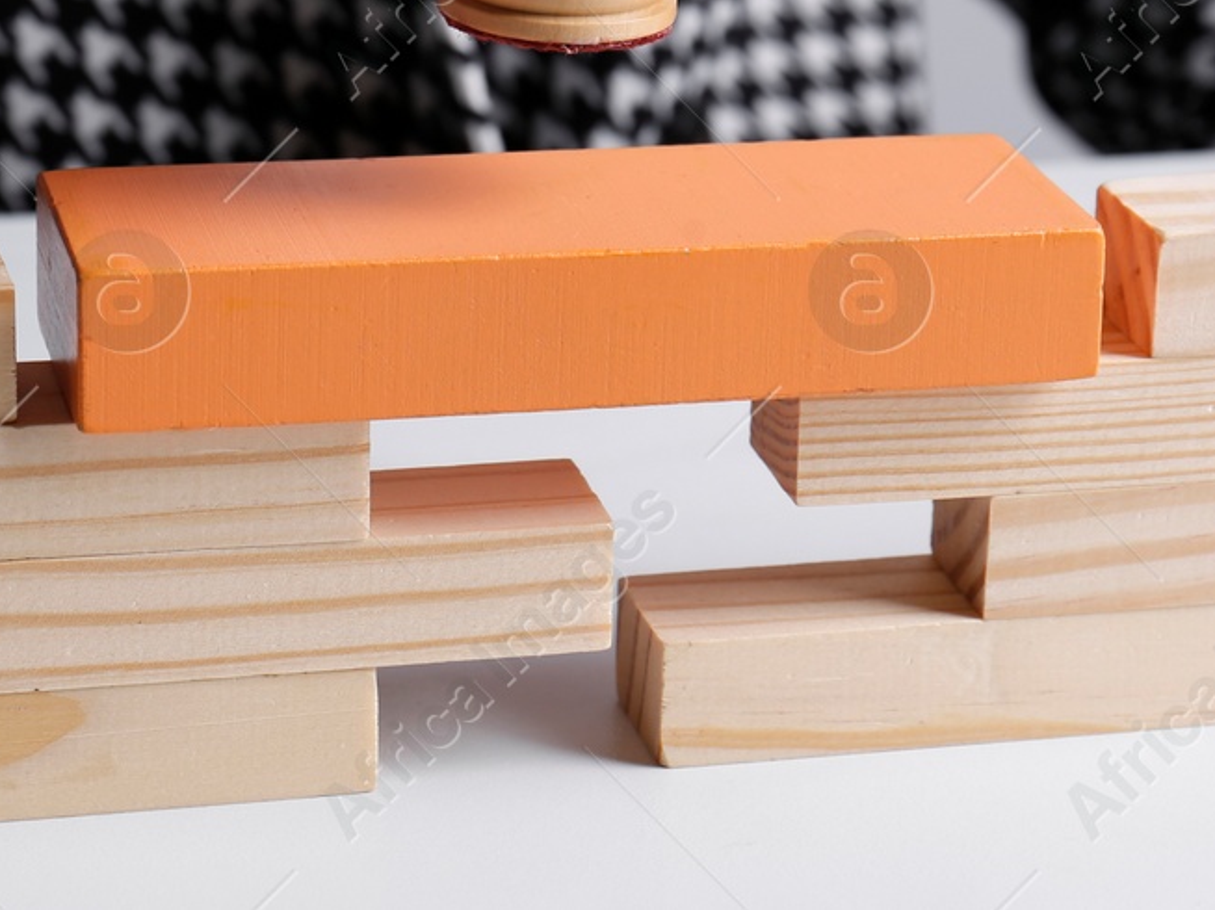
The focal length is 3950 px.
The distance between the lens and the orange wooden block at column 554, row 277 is 44 centimetres.
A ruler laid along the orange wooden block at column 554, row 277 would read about 12 centimetres.
